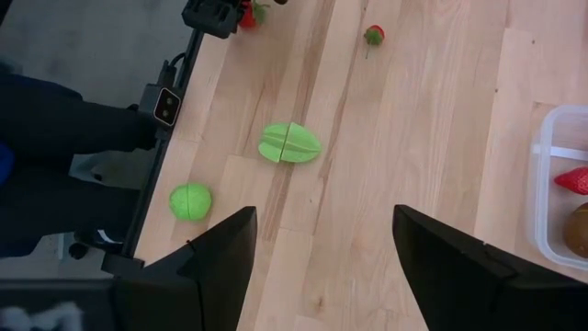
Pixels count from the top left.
If the robot grabbed at the view's centre and missed the strawberry @ <572, 179>, on which side of the strawberry @ <572, 179> did that attempt land, right or left? -> left
Which direction, left or right, would you tug the strawberry @ <572, 179> to get it nearer the middle of the image? -> left
Sharing only one half of the picture, right or left, which half would mostly leave out the brown oval fruit @ <576, 223>? -> left
Suppose a camera move to centre the brown oval fruit @ <576, 223> is too small. Which side of centre will the brown oval fruit @ <576, 223> still be on, right or left? -> right
